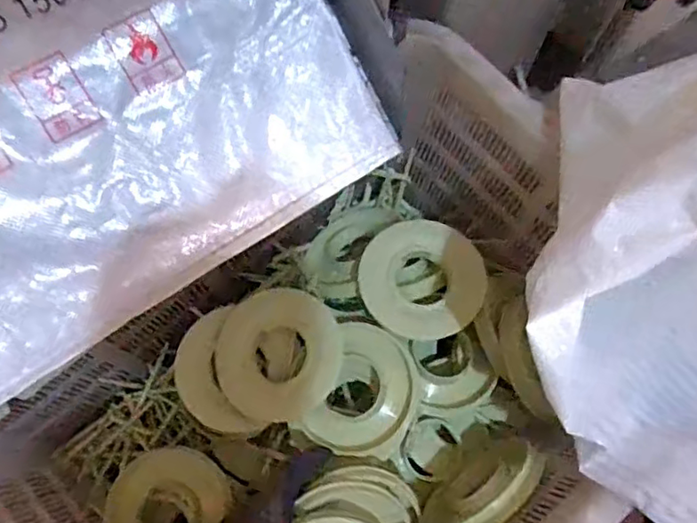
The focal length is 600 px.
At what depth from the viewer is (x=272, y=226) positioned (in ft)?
1.86

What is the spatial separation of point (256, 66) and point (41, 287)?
267 mm

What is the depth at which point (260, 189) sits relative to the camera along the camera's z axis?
1.822 ft

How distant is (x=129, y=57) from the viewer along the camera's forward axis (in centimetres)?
50.7

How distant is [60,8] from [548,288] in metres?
0.44

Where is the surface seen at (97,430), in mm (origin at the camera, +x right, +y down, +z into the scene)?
(-291, 196, 690)

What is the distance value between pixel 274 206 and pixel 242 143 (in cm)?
6.5

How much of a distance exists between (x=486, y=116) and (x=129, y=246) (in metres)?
0.36

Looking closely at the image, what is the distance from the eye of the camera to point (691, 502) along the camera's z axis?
0.41 m

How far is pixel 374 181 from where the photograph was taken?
0.77m

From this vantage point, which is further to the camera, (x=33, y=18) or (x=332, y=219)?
(x=332, y=219)

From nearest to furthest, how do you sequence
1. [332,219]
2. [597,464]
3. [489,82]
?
[597,464] → [489,82] → [332,219]

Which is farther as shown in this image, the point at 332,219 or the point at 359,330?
the point at 332,219

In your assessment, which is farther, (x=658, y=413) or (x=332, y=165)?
(x=332, y=165)

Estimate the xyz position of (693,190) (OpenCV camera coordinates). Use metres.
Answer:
(0.195, -0.040, 0.335)

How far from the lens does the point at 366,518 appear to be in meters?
0.55

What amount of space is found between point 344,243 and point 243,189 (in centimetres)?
20.5

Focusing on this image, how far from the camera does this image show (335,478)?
21.66 inches

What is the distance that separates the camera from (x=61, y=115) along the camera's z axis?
0.50 meters

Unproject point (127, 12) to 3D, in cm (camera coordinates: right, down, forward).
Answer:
(-18.7, -21.1, 50.4)

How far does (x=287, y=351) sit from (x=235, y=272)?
4.72 inches

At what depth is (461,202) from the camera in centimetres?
71.4

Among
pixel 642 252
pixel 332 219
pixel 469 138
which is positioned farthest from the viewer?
pixel 332 219
